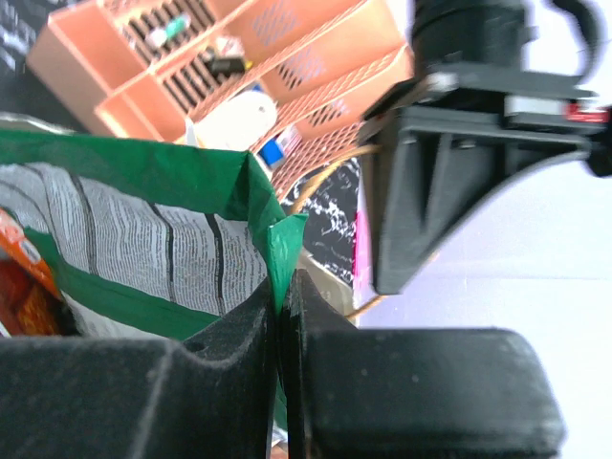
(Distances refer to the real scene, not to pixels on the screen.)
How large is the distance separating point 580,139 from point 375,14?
0.423 m

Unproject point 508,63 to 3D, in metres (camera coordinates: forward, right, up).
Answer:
(0.175, 0.095, 0.080)

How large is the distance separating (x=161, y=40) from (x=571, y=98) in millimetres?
530

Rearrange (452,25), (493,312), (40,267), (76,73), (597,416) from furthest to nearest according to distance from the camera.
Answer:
1. (493,312)
2. (597,416)
3. (76,73)
4. (40,267)
5. (452,25)

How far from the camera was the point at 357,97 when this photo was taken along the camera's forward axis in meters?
0.619

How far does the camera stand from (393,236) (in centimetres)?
17.9

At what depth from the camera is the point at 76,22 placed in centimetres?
39.5

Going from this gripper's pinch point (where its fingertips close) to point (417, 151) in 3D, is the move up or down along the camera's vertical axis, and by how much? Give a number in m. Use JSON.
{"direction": "up", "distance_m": 0.055}

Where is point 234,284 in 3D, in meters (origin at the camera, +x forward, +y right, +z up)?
(0.184, -0.035, -0.025)

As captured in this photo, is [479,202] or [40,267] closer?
[479,202]

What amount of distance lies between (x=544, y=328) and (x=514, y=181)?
1.821 feet

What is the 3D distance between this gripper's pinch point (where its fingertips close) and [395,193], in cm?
6.5

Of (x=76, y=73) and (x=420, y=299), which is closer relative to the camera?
(x=76, y=73)

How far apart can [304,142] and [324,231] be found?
187mm

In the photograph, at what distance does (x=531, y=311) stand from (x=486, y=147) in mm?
566

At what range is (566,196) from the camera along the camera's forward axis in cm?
64.9

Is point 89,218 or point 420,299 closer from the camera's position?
point 89,218

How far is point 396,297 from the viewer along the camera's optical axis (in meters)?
0.792

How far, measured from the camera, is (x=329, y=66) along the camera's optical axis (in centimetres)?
60.7

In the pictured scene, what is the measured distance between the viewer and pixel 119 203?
0.188m

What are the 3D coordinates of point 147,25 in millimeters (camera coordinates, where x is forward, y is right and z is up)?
(528, -226, 295)

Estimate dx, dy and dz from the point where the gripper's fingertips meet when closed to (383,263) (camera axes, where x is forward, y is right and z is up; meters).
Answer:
(0.031, 0.045, 0.002)

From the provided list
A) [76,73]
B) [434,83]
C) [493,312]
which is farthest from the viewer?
[493,312]

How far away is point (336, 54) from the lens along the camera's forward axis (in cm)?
58.7

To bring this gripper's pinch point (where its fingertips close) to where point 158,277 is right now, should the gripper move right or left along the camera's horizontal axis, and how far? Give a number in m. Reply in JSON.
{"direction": "left", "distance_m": 0.071}

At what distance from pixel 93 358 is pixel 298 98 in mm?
668

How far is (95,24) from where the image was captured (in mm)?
405
